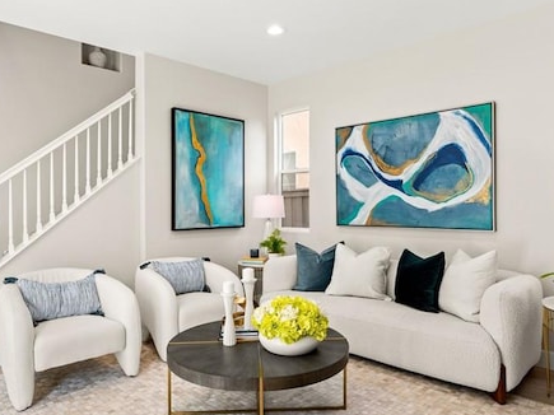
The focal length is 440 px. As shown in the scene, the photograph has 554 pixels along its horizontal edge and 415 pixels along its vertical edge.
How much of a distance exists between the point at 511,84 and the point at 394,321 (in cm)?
209

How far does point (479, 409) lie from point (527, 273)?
126cm

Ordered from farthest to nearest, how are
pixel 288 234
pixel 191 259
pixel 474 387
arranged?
pixel 288 234 > pixel 191 259 > pixel 474 387

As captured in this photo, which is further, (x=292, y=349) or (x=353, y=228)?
(x=353, y=228)

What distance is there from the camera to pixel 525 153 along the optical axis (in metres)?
3.42

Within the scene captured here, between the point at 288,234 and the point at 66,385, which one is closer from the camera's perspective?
the point at 66,385

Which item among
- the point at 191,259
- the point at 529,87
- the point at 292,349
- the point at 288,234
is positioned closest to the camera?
the point at 292,349

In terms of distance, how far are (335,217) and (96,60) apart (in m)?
3.38

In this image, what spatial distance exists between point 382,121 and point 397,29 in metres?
0.86

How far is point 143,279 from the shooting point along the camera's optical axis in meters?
3.76

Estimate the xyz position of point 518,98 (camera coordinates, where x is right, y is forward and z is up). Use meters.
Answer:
(1.90, 3.46, 0.85)

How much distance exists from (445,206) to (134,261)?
9.88 ft

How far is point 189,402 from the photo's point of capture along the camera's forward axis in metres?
2.74

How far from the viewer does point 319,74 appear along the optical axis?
493 cm

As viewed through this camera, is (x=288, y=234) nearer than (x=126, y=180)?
No

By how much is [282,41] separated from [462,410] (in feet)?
10.8

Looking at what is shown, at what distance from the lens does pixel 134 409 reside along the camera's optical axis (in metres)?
2.67

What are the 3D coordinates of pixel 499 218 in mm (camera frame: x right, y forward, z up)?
(1811, 3567, -89)

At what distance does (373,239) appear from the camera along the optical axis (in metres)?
4.41

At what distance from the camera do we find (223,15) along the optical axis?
11.5ft

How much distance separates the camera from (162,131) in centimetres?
445

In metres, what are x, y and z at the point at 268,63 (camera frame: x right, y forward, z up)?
(-0.10, 4.65, 1.53)

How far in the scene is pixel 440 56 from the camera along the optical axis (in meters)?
3.93
